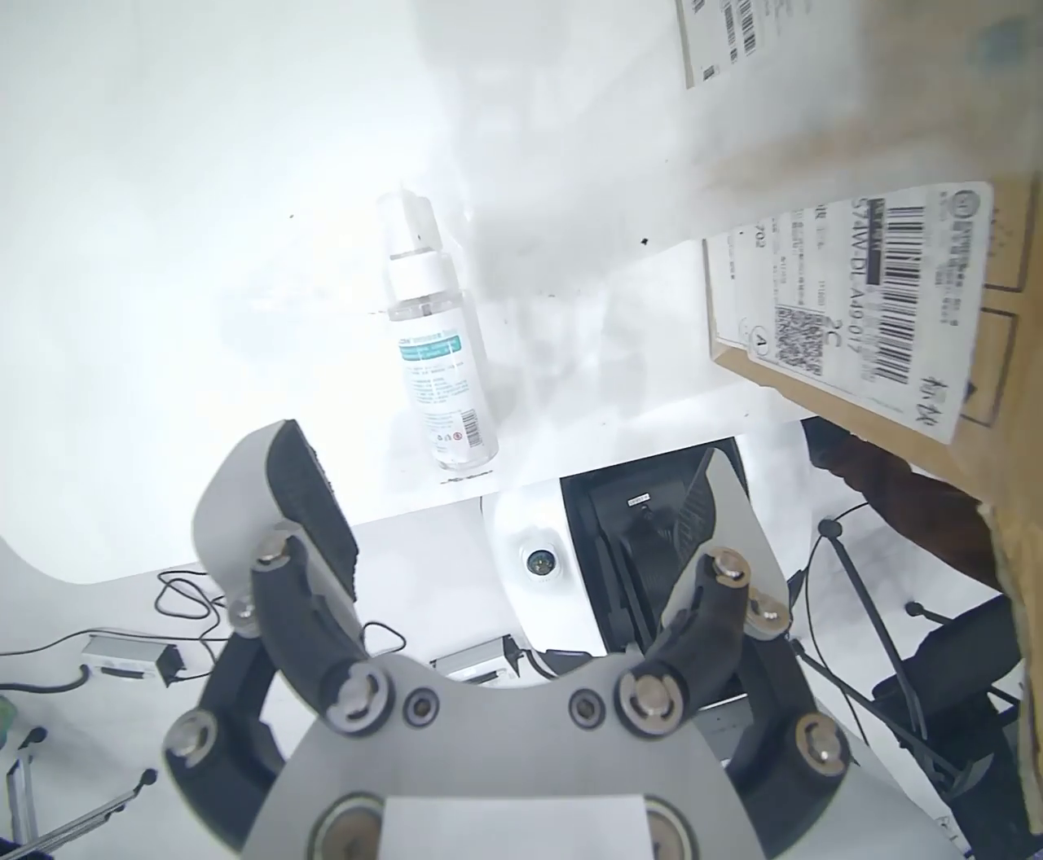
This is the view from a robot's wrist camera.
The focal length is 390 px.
Can you estimate how wide the small white bottle actually is?
Options: 36mm | 22mm
36mm
How long is the small white bottle, measured along its longest visible side?
Options: 144mm | 242mm
144mm
